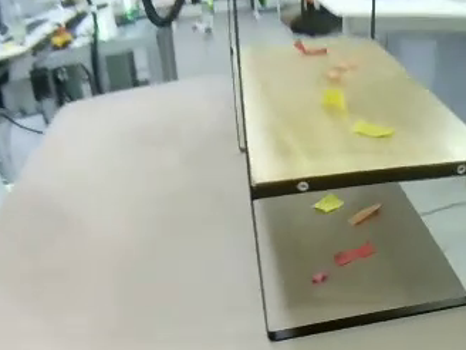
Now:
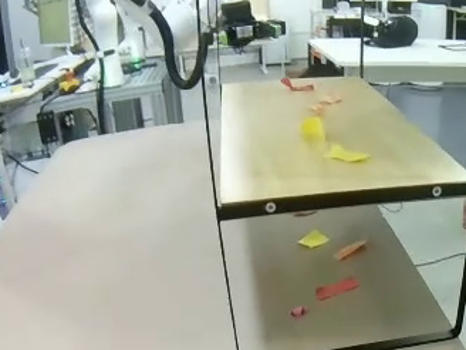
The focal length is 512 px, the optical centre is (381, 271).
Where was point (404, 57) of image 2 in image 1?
[404, 8]
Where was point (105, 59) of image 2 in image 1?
[98, 12]
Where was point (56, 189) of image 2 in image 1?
[61, 154]
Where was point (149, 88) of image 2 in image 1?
[144, 41]
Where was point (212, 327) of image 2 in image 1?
[235, 296]
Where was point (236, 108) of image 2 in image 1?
[251, 75]
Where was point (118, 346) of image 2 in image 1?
[142, 317]
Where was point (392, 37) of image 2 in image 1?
out of view
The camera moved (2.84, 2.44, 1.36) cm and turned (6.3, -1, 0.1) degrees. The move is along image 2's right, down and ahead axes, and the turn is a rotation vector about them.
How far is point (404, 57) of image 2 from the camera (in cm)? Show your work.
In image 1: (404, 8)
Lens distortion: too large to triangulate
Estimated depth ≈ 189.2 cm
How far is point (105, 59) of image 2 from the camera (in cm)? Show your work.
In image 1: (98, 12)
Lens distortion: too large to triangulate
Estimated depth ≈ 198.8 cm
